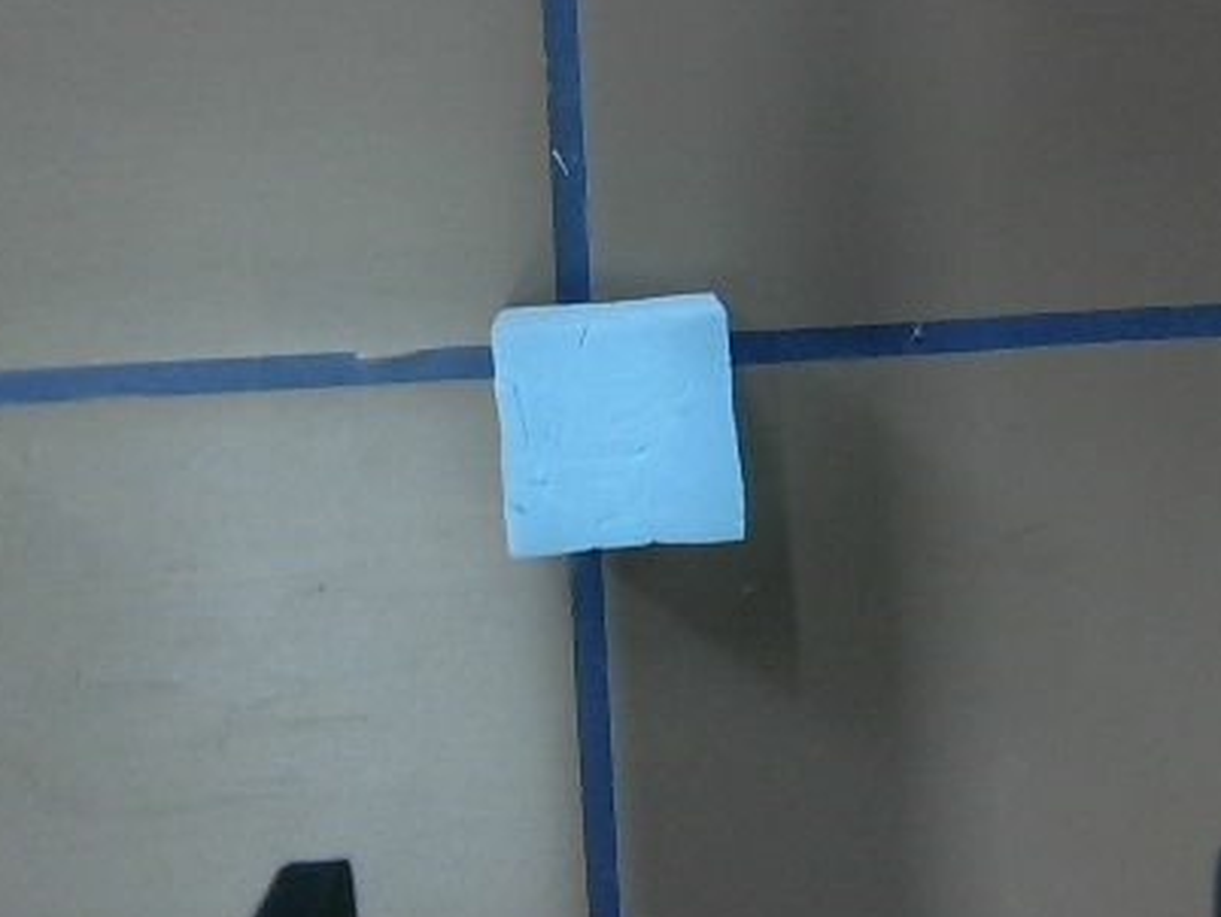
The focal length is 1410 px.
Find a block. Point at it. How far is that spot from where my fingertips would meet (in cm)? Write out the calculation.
Where the fingertips would meet: pixel (776, 884), depth ≈ 16.0 cm
Block: pixel (615, 390), depth ≈ 35.4 cm
Ahead = object depth − fingertip depth = 35.4 − 16.0 = 19.4 cm
Right of the fingertips ≈ -2.6 cm
Down from the fingertips ≈ -5.5 cm
Distance = √(ahead² + right² + down²) = √(19.4² + (-2.6)² + (-5.5)²) = 20.3 cm
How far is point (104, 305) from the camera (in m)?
0.40
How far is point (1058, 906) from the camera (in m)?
0.44
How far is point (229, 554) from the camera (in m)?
0.41
